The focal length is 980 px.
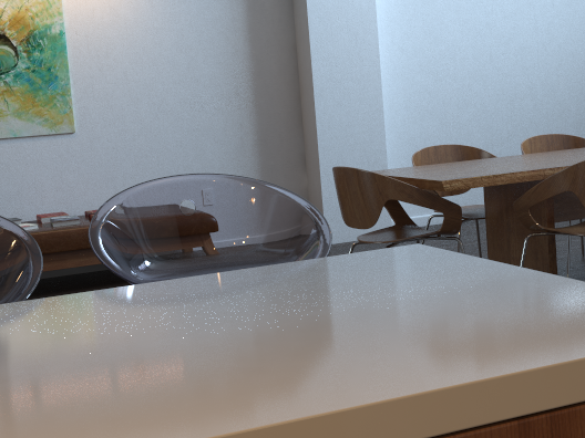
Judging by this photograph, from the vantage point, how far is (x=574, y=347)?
1141 millimetres

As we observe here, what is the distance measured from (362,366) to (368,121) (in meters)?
6.89

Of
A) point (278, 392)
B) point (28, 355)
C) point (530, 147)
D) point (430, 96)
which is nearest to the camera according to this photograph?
point (278, 392)

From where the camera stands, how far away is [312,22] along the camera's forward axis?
771 cm

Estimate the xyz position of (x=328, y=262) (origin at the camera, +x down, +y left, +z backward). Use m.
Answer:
(0.08, -0.07, -1.88)

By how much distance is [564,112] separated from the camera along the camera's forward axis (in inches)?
353

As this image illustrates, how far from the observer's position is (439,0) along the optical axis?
8.41 m

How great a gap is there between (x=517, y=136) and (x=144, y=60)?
344cm

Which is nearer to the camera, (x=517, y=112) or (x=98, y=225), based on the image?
(x=98, y=225)

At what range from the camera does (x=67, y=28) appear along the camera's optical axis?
7360mm

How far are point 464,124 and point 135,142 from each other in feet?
9.54

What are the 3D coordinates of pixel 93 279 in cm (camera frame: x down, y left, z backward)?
(43, 143, -722)

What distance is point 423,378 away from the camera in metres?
1.08

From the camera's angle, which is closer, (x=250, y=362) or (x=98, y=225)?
(x=250, y=362)

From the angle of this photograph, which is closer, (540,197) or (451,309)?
(451,309)

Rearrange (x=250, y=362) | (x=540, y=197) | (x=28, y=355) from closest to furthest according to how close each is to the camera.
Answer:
(x=250, y=362) → (x=28, y=355) → (x=540, y=197)

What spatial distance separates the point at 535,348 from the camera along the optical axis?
1.15 meters

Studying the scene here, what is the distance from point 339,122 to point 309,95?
32 centimetres

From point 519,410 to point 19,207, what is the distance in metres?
6.68

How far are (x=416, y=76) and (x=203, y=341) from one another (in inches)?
287

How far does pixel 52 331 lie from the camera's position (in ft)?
4.89

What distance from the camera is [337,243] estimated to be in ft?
26.0

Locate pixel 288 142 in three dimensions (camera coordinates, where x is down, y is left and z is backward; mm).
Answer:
(-631, 30, -8037)
